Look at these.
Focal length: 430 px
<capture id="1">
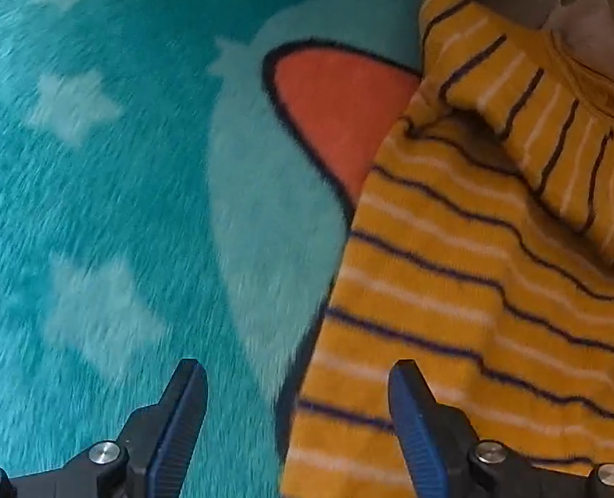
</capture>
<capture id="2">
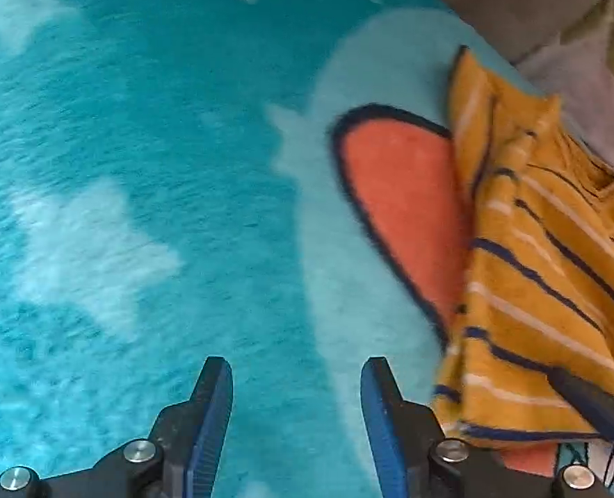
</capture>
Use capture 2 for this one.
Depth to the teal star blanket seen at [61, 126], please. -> 127 millimeters
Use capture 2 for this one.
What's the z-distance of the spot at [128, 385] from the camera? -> 119 millimeters
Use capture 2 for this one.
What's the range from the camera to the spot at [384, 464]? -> 85 millimeters
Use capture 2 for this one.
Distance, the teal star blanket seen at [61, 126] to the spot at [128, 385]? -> 91 millimeters
